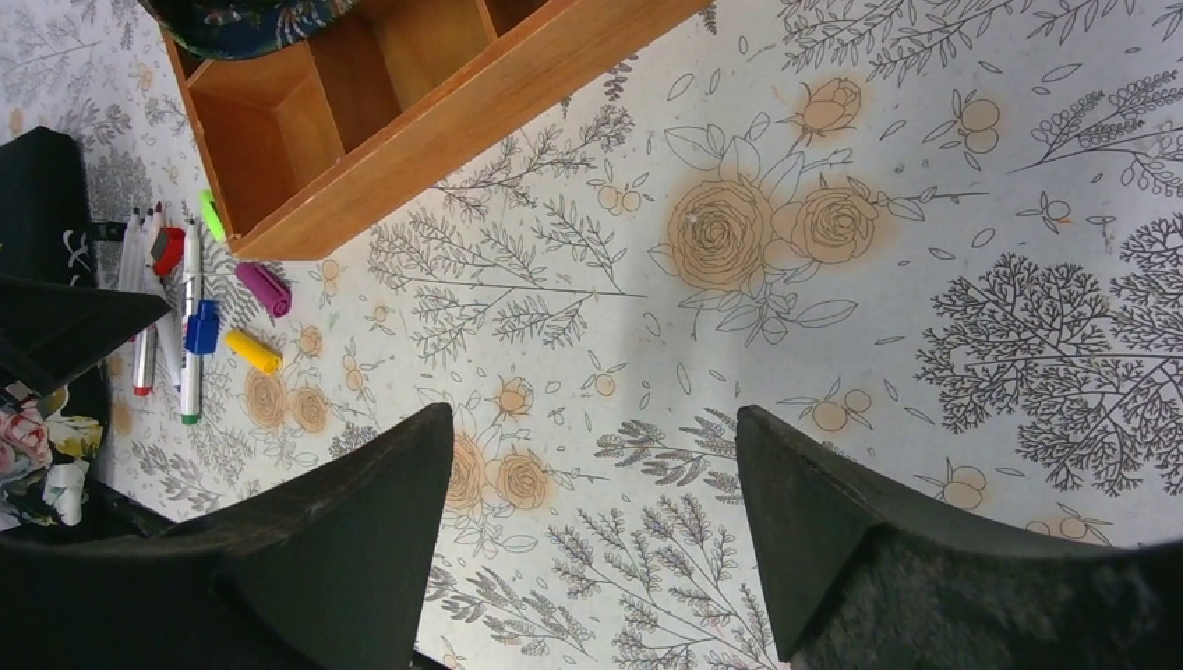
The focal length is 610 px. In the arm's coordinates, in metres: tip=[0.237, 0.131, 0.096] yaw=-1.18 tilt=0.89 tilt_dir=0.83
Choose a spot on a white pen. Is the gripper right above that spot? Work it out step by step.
White pen: pixel (190, 369)
Where the gripper would land: (711, 365)
Gap right in the picture ≈ -0.339 m
Gap up in the picture ≈ -0.023 m
Picture right, in the arm's axes = (cos(yaw), sin(yaw)) = (cos(-1.18), sin(-1.18)) = (0.381, -0.925)
Picture up, in the arm's axes = (-sin(yaw), cos(yaw)) = (0.925, 0.381)
Move = gap right * picture right + gap up * picture up = -0.339 * (0.381, -0.925) + (-0.023) * (0.925, 0.381) = (-0.150, 0.305) m
New position = tip + move = (0.237, 0.131) + (-0.150, 0.305) = (0.087, 0.436) m
Length of the move = sqrt((-0.150)^2 + 0.305^2) = 0.340 m
Lined up (within 0.02 m)? 0.340 >= 0.02, so no
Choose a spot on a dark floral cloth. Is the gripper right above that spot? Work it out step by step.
Dark floral cloth: pixel (228, 28)
Where the gripper would land: (711, 365)
Gap right in the picture ≈ -0.180 m
Gap up in the picture ≈ 0.135 m
Picture right, in the arm's axes = (cos(yaw), sin(yaw)) = (cos(-1.18), sin(-1.18)) = (0.381, -0.925)
Picture up, in the arm's axes = (-sin(yaw), cos(yaw)) = (0.925, 0.381)
Move = gap right * picture right + gap up * picture up = -0.180 * (0.381, -0.925) + 0.135 * (0.925, 0.381) = (0.056, 0.218) m
New position = tip + move = (0.237, 0.131) + (0.056, 0.218) = (0.293, 0.349) m
Length of the move = sqrt(0.056^2 + 0.218^2) = 0.225 m
Lined up (within 0.02 m)? 0.225 >= 0.02, so no
